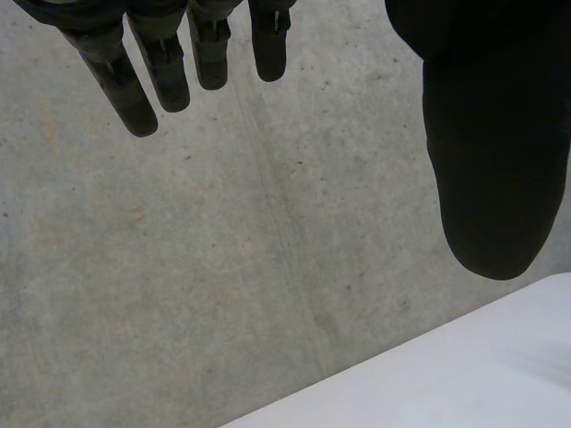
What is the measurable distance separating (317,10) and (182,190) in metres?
0.479

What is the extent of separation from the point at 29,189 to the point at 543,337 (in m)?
0.928

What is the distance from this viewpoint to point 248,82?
28.13 inches

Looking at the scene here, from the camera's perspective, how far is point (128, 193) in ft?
2.101

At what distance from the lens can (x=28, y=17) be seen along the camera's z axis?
2.013 ft

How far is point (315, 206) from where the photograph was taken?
2.411 feet

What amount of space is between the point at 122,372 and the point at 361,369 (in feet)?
1.439

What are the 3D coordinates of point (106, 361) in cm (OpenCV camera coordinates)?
(-30.6, 25.2, 61.0)

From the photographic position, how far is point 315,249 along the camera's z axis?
72.8 cm

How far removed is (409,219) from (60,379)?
2.370 ft

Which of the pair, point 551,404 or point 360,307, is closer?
point 551,404

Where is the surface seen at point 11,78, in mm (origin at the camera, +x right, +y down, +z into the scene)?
(-462, -228, 602)

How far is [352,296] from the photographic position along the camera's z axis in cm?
74.2

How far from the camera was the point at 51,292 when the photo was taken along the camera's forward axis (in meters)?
0.597

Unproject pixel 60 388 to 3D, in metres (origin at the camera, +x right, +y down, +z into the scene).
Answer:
(-0.372, 0.290, 0.589)

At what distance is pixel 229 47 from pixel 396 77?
1.220 ft

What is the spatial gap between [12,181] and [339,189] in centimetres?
58.7

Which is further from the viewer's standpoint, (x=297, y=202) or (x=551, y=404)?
(x=297, y=202)

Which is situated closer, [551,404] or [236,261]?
[551,404]

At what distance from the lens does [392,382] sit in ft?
2.050

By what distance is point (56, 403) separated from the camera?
586mm
